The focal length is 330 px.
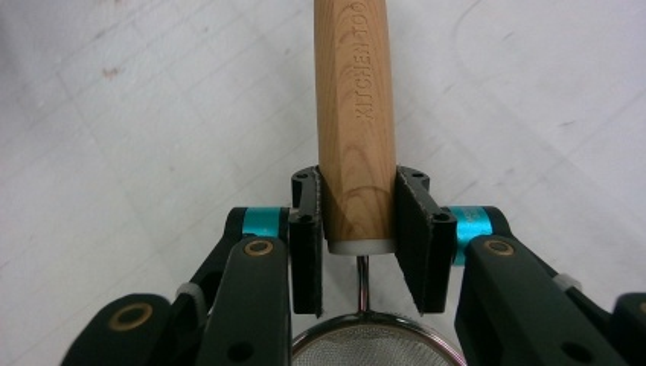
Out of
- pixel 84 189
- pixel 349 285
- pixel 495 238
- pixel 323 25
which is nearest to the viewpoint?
pixel 495 238

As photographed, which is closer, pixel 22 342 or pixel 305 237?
pixel 305 237

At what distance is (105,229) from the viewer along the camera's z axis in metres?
0.143

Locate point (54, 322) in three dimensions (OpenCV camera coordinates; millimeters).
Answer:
(-109, 57, 133)

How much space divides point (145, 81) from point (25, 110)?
66mm

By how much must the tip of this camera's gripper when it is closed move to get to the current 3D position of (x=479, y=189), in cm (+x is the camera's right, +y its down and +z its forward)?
(5.1, -0.4, 1.4)

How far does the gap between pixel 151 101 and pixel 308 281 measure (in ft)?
0.434

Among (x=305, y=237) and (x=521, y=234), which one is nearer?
(x=305, y=237)

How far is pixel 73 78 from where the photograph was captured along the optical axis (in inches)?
6.72

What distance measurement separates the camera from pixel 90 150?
15.6 centimetres

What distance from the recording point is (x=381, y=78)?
0.095 metres

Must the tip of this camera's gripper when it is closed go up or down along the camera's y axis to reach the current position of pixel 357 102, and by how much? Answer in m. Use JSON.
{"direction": "up", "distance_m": 0.029}

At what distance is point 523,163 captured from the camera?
12.7 cm

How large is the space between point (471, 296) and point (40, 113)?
208 mm

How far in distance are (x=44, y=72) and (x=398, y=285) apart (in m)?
0.207

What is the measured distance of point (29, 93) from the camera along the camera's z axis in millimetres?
171

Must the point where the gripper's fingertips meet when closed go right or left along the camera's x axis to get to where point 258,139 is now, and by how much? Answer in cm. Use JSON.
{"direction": "left", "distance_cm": 3.7}

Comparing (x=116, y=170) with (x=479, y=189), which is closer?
(x=479, y=189)

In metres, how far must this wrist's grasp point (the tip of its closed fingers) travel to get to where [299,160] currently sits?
0.037

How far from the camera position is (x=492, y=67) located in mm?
141

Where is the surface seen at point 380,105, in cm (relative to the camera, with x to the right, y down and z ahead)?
(1.6, -2.1, 9.2)

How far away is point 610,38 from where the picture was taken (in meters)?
0.137

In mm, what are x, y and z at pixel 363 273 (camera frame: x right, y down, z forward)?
(11, 25, 91)

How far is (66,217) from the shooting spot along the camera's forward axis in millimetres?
147

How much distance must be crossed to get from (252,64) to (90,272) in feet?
0.377

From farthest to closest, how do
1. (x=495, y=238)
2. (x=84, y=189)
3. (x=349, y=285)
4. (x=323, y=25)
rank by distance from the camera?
1. (x=84, y=189)
2. (x=349, y=285)
3. (x=323, y=25)
4. (x=495, y=238)

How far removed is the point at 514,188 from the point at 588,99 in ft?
0.160
